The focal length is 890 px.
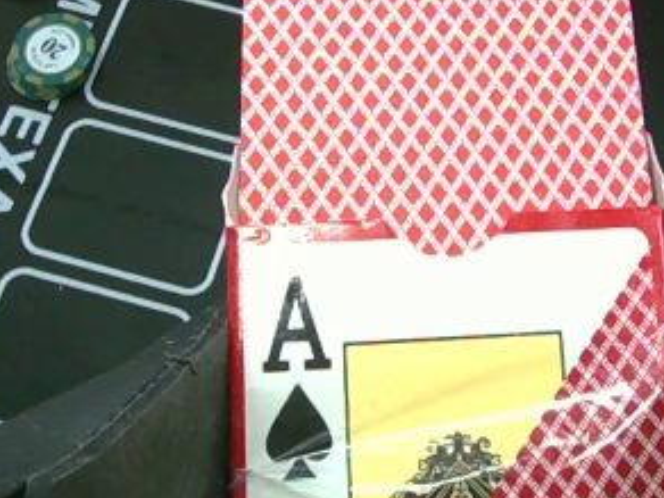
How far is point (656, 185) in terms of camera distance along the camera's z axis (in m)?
0.129

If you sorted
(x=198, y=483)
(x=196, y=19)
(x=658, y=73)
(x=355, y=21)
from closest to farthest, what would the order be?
(x=198, y=483) < (x=355, y=21) < (x=658, y=73) < (x=196, y=19)

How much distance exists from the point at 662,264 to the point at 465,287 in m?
0.029

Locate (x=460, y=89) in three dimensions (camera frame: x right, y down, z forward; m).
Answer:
(0.020, -0.025, 0.136)

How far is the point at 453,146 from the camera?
134 mm

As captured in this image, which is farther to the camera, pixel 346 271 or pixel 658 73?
pixel 658 73

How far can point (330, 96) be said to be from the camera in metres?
0.138

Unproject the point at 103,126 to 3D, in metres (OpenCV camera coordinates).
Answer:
(-0.111, -0.061, 0.461)

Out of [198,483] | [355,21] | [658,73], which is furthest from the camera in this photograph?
[658,73]

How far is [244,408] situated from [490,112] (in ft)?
0.185

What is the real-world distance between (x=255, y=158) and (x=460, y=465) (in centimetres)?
5.4

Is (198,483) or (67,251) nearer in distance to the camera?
(198,483)

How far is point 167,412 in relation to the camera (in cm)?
10.9

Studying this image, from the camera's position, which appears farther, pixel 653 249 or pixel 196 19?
pixel 196 19

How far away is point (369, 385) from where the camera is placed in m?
0.125

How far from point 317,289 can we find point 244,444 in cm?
2.3

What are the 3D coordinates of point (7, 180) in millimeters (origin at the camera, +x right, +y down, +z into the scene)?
(-155, -33, 458)

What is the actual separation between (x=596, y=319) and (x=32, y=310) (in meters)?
0.360

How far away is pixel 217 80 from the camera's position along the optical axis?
463mm

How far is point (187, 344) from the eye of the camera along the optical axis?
0.418 ft

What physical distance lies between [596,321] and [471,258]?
20 millimetres

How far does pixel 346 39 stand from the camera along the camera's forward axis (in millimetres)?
141

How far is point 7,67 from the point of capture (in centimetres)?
46.6
